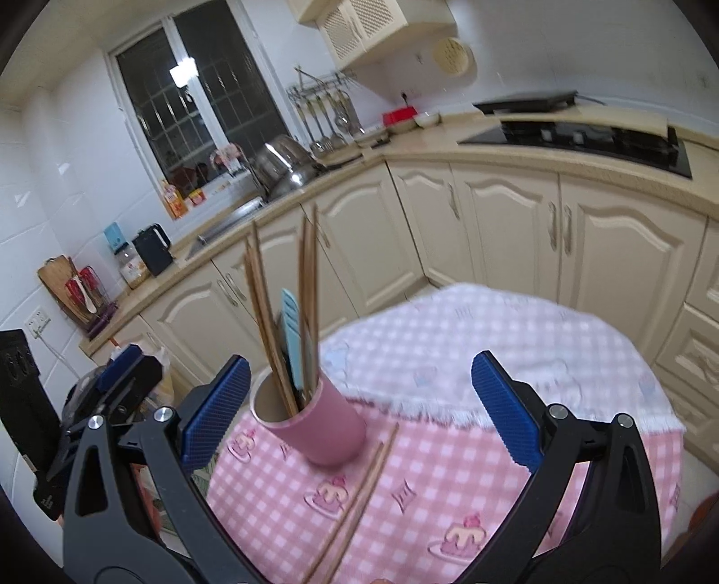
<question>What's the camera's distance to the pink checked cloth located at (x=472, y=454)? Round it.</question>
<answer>The depth is 21 cm.</answer>
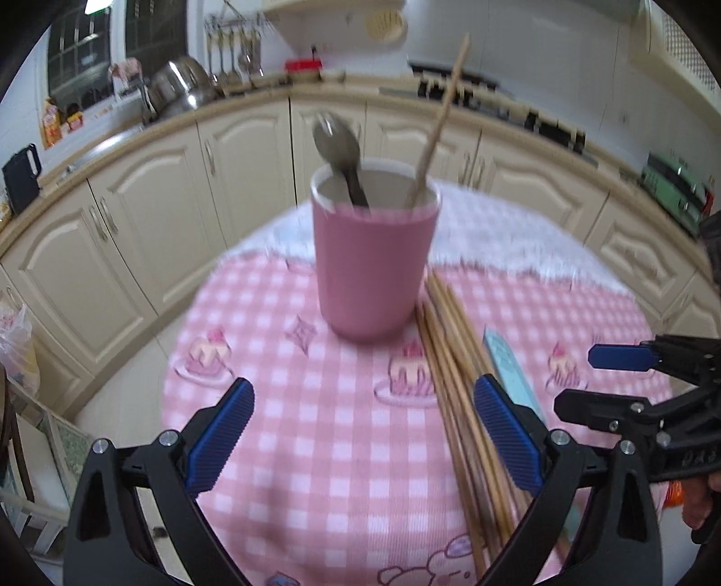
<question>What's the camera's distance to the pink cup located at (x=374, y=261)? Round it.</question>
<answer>The depth is 15 cm.</answer>
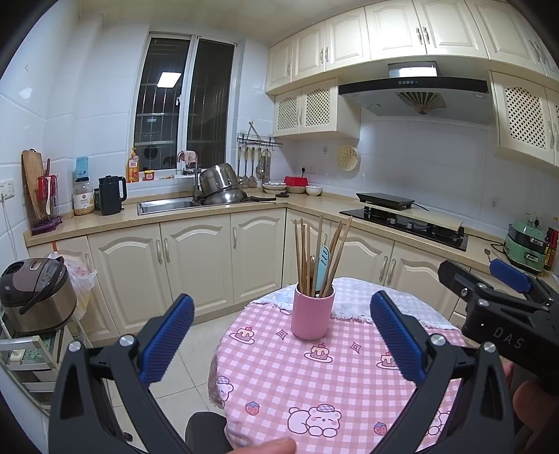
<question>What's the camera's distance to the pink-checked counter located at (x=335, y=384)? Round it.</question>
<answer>The depth is 29 cm.</answer>
